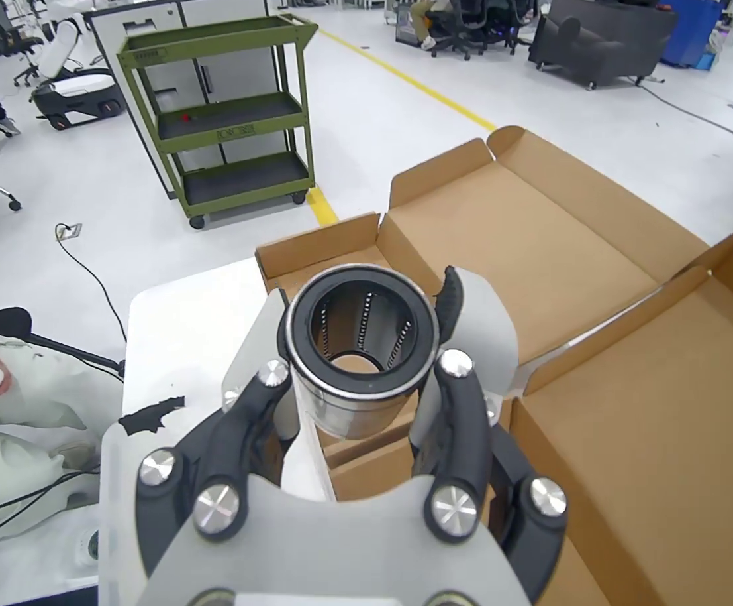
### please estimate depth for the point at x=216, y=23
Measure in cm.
I'd say 120 cm.

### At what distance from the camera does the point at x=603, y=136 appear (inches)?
88 in or so.

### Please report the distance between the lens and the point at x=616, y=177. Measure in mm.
Its depth is about 1914 mm.

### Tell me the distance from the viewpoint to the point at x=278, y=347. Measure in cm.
Depth: 10 cm.

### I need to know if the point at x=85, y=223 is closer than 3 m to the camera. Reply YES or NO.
YES

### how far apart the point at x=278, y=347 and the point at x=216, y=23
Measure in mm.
It's about 1725 mm.

